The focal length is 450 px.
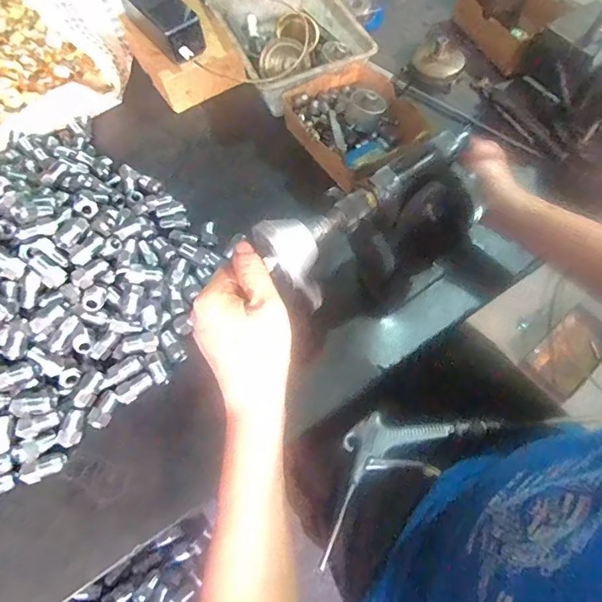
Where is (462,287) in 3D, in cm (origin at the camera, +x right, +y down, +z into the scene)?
(18.0, -1.6, 49.2)

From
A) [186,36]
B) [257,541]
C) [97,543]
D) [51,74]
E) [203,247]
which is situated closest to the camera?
[257,541]

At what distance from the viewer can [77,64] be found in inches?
26.02

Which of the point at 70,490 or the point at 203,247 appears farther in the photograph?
the point at 203,247

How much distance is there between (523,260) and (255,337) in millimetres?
361

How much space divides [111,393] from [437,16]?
0.75m

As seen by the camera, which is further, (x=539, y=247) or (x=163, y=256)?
(x=163, y=256)

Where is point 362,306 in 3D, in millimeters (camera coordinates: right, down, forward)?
(67, 5, 488)

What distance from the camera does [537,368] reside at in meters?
1.08

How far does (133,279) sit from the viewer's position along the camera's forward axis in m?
0.46

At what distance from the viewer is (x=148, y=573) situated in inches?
22.60

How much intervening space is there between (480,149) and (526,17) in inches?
16.05

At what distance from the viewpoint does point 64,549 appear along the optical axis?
0.41 metres

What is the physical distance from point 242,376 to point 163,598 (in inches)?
16.12

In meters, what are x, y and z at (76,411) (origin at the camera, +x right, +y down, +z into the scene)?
(-0.206, 0.100, 0.433)

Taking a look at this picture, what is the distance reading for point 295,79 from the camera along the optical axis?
56.0 centimetres

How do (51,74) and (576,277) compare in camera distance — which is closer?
(576,277)

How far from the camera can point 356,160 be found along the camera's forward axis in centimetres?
54.3

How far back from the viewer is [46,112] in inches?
24.07

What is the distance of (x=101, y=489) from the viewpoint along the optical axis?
42.6 cm

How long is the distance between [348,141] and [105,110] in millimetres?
348

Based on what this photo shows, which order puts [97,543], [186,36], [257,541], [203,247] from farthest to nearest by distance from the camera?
1. [186,36]
2. [203,247]
3. [97,543]
4. [257,541]

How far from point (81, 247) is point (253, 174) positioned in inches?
8.63
